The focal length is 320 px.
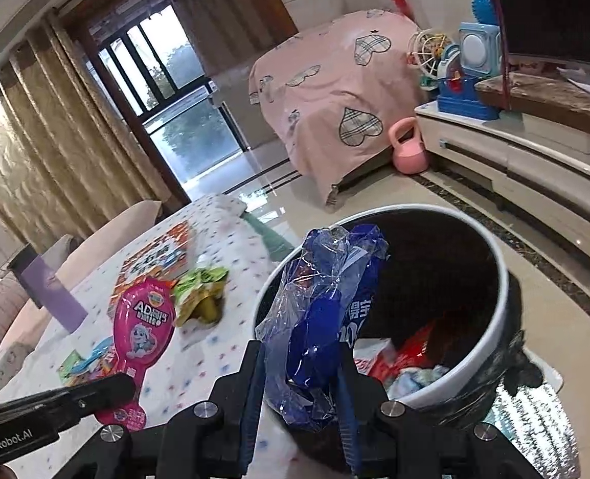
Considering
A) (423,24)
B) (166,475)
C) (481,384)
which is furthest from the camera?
(423,24)

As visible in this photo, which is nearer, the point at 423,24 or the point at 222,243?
the point at 222,243

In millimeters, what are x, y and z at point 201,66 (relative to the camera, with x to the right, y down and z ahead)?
(-1036, -1964, 3041)

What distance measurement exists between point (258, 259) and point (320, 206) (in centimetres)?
116.8

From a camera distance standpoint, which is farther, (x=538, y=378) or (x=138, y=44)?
(x=138, y=44)

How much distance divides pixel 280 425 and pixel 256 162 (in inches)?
118.04

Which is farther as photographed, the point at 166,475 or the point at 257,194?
the point at 257,194

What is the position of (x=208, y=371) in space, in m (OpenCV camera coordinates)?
(-0.080, 0.120, 0.264)

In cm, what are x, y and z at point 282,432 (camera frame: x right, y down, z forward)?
(-0.8, 12.7, 18.0)

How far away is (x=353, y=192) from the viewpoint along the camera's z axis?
1.51m

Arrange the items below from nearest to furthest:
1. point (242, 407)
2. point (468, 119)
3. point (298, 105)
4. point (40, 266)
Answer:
1. point (242, 407)
2. point (40, 266)
3. point (468, 119)
4. point (298, 105)

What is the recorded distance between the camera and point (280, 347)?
4.50 inches

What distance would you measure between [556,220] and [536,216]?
3.50 inches

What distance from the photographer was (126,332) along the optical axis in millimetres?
166

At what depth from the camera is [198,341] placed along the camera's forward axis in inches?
12.01

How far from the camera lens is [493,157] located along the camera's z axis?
2.706 ft

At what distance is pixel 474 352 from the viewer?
137mm

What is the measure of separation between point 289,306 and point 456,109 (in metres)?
1.12

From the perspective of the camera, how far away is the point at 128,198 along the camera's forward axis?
7.097ft

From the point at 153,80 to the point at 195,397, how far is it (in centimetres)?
390.5

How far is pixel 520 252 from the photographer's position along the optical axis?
29.80 inches

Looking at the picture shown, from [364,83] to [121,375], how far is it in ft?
4.62

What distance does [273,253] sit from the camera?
1.506 ft
